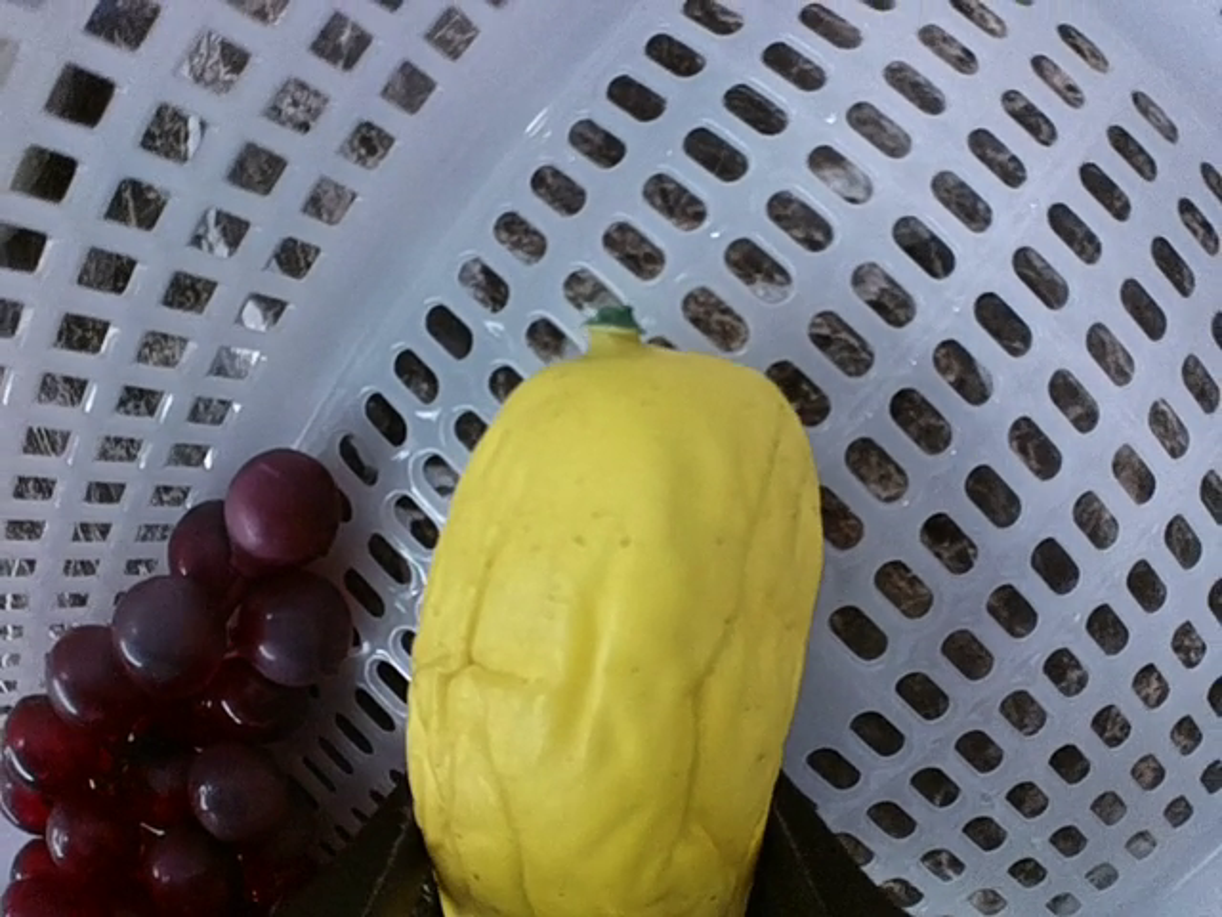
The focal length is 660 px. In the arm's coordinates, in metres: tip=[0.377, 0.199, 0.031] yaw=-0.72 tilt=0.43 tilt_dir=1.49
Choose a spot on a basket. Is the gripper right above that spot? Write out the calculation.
Basket: pixel (308, 224)
Going straight down, the gripper lands at: (614, 752)
Gap right in the image ≈ -0.044 m
Gap up in the image ≈ 0.088 m
Image right, in the arm's axes = (cos(yaw), sin(yaw)) = (cos(-0.72), sin(-0.72)) = (0.752, -0.659)
Image up, in the arm's axes = (-sin(yaw), cos(yaw)) = (0.659, 0.752)
Move = gap right × image right + gap up × image up = -0.044 × (0.752, -0.659) + 0.088 × (0.659, 0.752) = (0.025, 0.095) m
New position = tip + move = (0.377, 0.199) + (0.025, 0.095) = (0.402, 0.294) m
Length of the move = √(0.025² + 0.095²) = 0.098 m
Lined up (within 0.02 m)? 0.098 ≥ 0.02, so no
